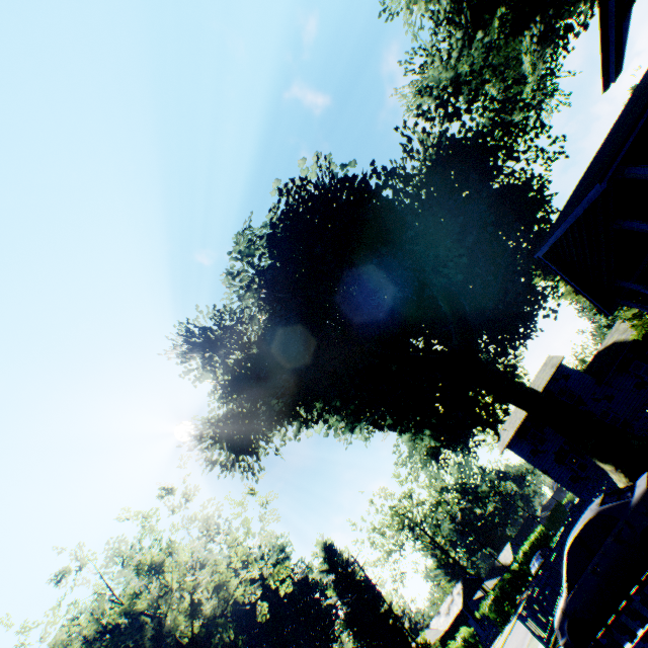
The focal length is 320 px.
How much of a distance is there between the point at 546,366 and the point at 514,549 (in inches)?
2411

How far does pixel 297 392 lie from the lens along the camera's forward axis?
19547mm

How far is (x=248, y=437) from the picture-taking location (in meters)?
17.2

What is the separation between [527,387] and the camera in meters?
19.5

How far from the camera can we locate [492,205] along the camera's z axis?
1820 centimetres

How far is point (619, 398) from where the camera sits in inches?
1134

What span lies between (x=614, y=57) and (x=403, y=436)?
84.2ft

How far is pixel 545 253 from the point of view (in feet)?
40.7

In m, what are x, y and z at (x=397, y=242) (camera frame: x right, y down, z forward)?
(3.45, -3.83, 15.21)

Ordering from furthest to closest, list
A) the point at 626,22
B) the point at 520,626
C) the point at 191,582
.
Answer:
1. the point at 520,626
2. the point at 191,582
3. the point at 626,22

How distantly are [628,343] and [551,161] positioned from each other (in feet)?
69.1

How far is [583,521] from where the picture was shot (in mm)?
8242

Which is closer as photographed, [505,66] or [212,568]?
[505,66]

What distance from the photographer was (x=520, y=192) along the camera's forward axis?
1820 cm

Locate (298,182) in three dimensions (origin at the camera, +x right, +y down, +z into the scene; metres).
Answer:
(-1.95, -10.68, 24.50)

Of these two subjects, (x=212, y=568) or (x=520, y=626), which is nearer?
(x=212, y=568)

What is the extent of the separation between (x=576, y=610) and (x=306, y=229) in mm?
17648

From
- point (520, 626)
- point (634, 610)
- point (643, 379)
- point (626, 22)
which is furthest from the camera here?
point (643, 379)

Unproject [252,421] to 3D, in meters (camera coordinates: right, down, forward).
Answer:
(-3.86, 5.29, 17.53)

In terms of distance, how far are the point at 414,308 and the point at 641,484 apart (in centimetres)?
1718

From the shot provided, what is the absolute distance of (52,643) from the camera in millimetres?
23031

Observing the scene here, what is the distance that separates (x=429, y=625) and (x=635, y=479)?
53.4 meters
